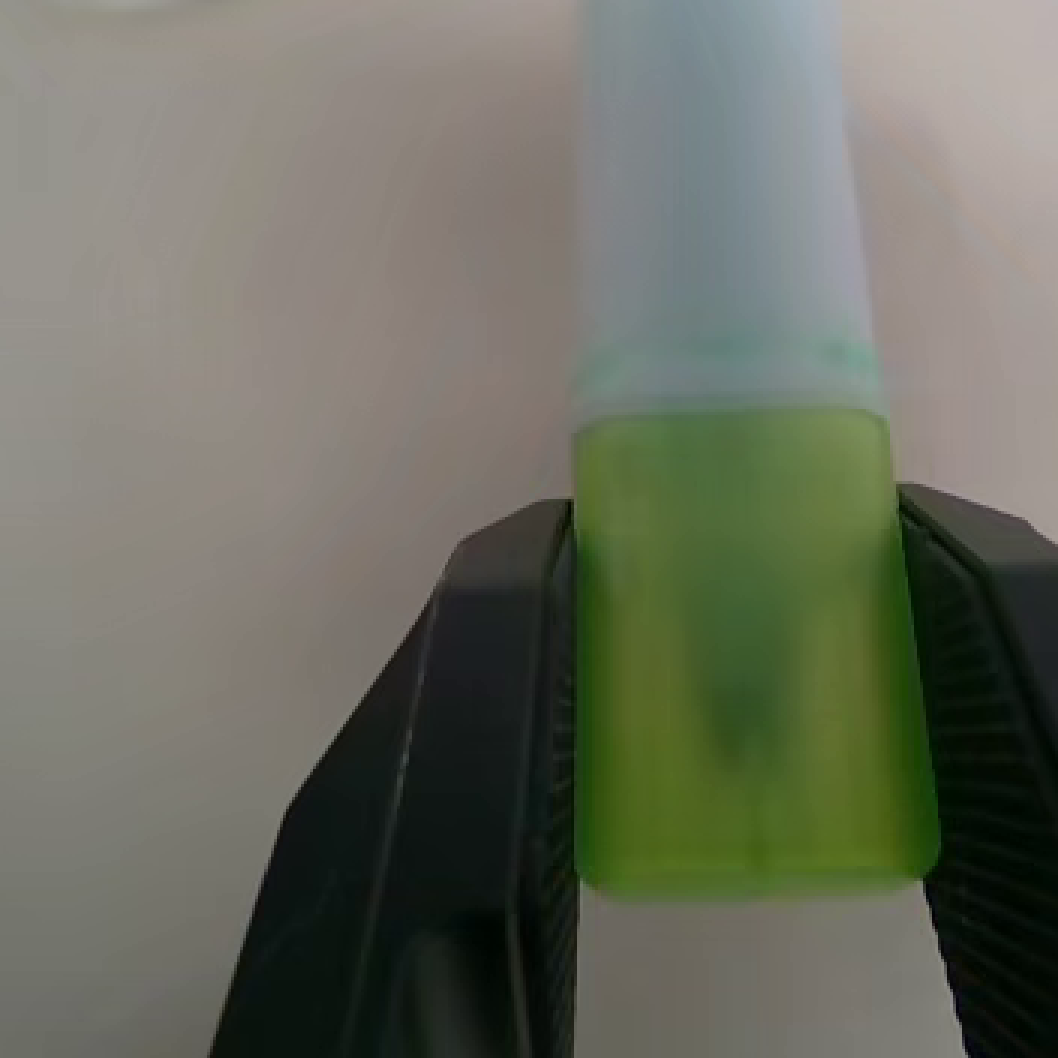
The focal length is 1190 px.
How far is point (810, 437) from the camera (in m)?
0.088
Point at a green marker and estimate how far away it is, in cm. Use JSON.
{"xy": [752, 749], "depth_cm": 8.0}
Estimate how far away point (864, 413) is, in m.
0.091
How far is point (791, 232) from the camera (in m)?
0.095
